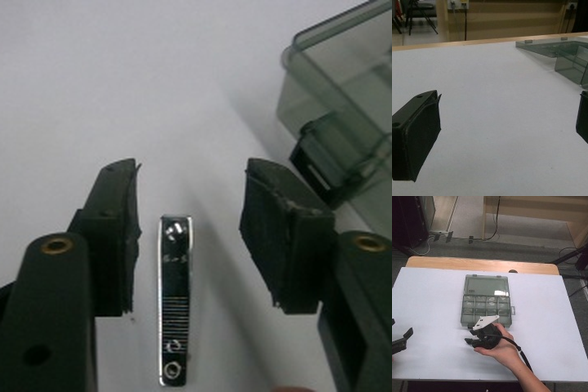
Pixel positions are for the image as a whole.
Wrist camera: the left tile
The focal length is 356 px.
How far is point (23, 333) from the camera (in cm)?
5.3
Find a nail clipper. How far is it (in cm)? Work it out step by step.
Location: (173, 297)
Endpoints: (159, 301), (188, 301)
Apparent size = 188 - 159 = 29 px
Real size ≈ 1.0 cm
Distance = focal length * real size / apparent size = 356 * 1.0 / 29 = 12.3 cm
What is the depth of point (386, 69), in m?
0.160
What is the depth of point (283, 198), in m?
0.081
